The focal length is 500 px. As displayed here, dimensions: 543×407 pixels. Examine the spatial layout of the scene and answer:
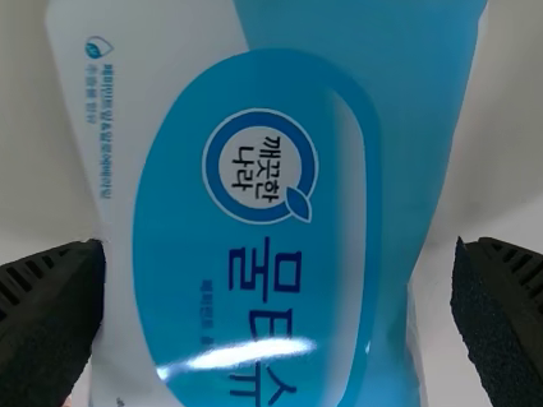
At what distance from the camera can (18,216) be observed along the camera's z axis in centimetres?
15.6

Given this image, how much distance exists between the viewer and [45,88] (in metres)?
0.14

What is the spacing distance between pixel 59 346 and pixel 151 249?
0.03m

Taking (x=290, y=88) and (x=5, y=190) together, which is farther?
(x=5, y=190)

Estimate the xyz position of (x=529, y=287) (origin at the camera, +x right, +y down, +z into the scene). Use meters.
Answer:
(0.048, 0.016, 0.089)

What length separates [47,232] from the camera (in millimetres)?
156

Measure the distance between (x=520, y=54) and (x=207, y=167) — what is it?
0.292 ft

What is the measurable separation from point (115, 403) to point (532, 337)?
0.09 meters

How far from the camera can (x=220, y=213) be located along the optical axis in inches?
4.03

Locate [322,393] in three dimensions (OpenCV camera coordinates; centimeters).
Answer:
(1.1, 4.1, 10.6)

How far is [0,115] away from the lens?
14.8 cm

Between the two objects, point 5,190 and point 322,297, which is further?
point 5,190

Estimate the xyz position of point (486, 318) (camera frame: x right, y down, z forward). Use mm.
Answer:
(41, 22, 92)

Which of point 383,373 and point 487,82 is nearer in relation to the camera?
point 383,373

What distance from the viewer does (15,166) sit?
0.498ft

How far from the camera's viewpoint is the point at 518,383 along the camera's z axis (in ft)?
0.25

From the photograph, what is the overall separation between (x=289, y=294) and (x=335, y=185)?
0.079 feet

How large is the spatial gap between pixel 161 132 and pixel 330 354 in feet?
0.19

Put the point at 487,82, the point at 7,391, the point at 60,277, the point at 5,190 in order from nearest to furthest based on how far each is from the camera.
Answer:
the point at 7,391 < the point at 60,277 < the point at 487,82 < the point at 5,190

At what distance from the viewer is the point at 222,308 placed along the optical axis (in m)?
0.10

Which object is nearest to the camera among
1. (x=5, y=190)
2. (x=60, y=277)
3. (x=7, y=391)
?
(x=7, y=391)

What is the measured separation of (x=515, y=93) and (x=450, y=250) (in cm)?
4.7

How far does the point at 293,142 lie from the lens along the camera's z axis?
10.0 cm
